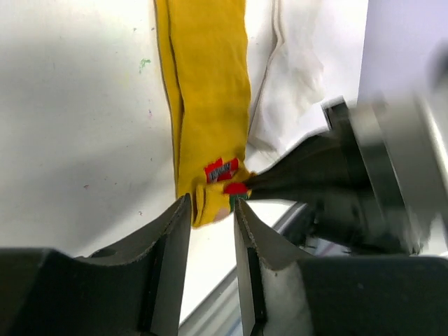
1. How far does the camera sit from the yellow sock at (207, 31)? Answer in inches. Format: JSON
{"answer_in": 7.4}
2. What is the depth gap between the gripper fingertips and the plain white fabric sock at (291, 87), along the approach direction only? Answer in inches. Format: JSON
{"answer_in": 7.8}
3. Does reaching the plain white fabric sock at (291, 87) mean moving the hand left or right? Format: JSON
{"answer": "right"}
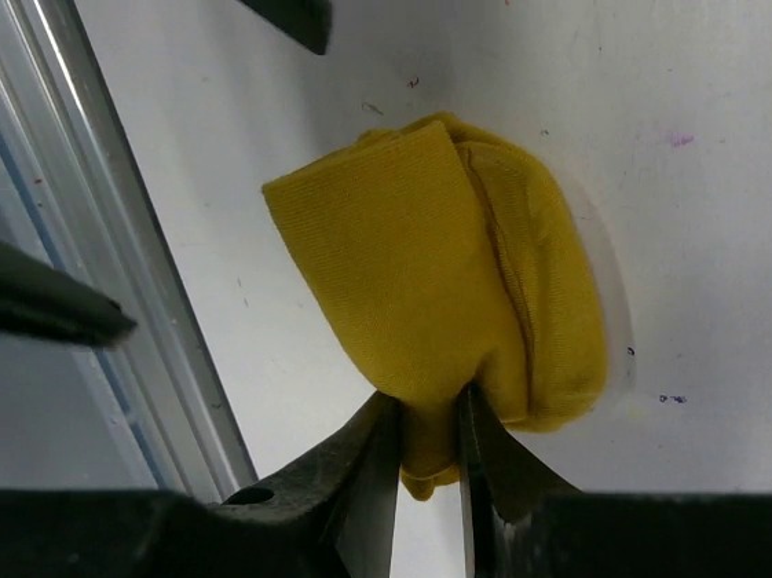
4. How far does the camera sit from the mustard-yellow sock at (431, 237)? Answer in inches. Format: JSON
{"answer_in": 4.7}
